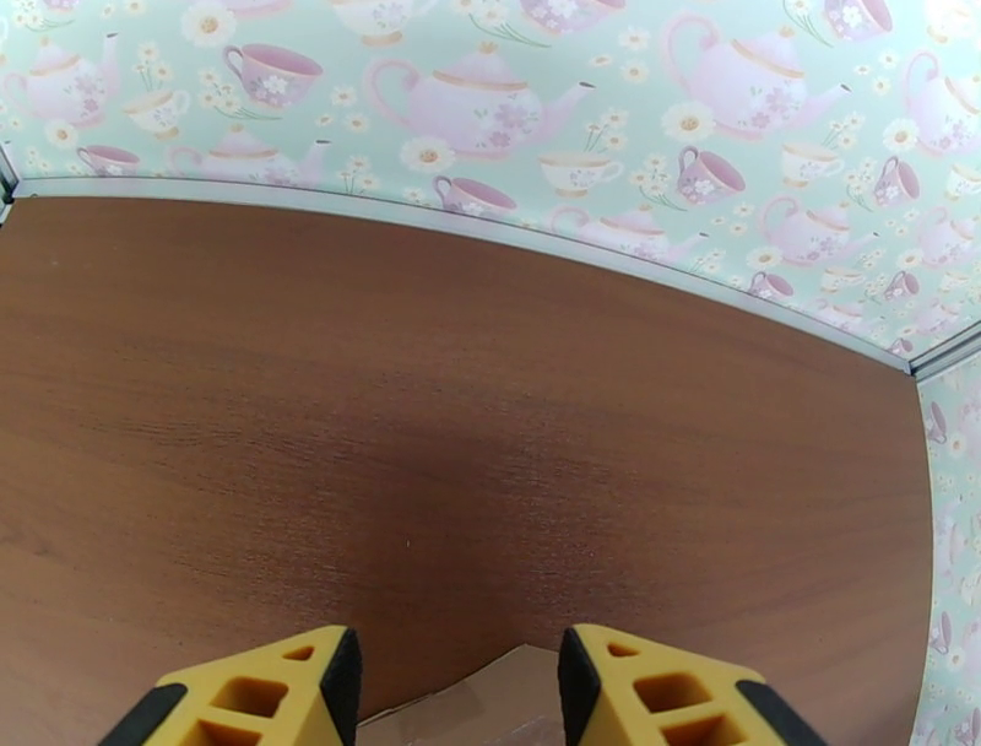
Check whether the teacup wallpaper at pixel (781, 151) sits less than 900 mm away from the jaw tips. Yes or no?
Yes
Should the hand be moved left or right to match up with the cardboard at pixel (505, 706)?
right
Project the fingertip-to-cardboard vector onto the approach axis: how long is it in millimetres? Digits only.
94
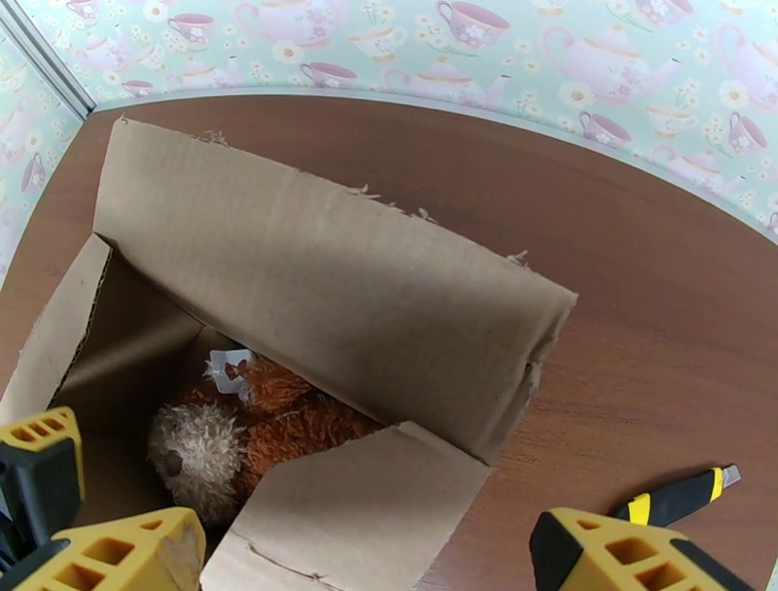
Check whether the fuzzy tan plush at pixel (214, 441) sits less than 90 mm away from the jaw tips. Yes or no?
No
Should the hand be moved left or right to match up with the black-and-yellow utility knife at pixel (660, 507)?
right
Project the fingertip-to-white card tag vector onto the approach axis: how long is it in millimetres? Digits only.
148
